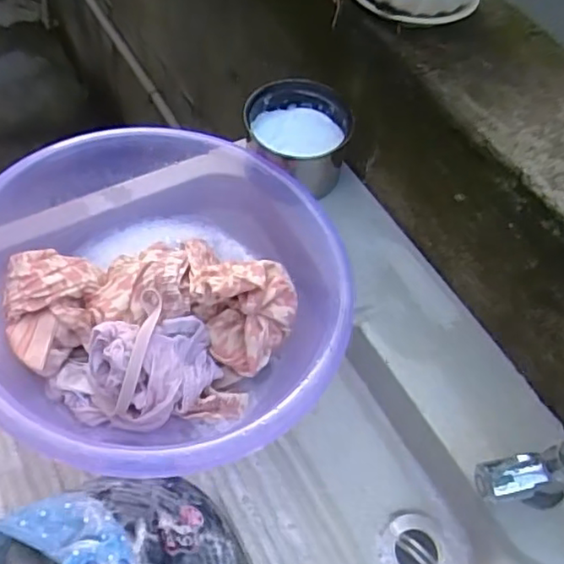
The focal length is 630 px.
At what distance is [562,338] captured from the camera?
50.6 centimetres

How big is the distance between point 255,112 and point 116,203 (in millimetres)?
170

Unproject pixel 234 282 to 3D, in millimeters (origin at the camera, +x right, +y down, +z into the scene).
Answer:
(-38, 0, 496)

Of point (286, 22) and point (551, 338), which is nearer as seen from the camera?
point (551, 338)

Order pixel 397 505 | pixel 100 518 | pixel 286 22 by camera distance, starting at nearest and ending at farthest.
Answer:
pixel 100 518 < pixel 397 505 < pixel 286 22

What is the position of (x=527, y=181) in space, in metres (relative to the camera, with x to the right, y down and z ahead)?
(0.179, -0.075, 0.466)

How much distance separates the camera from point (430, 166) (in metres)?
0.557

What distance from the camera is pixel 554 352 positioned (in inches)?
20.49

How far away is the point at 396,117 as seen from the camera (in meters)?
0.573

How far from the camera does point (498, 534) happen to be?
1.604ft

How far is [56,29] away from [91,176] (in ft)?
4.258

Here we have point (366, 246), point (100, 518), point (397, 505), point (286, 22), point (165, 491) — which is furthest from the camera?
point (286, 22)

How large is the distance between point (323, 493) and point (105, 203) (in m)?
0.341

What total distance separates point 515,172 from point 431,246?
0.140 metres

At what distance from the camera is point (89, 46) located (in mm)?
1549

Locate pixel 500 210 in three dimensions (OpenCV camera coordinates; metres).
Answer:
(0.172, -0.057, 0.502)

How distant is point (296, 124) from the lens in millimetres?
644

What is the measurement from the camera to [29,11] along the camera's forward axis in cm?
173.5

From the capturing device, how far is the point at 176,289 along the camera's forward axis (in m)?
0.529

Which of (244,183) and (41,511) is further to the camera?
(244,183)

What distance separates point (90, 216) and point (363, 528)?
1.244ft

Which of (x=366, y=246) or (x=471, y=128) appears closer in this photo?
(x=471, y=128)

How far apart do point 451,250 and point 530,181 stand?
12.0 cm
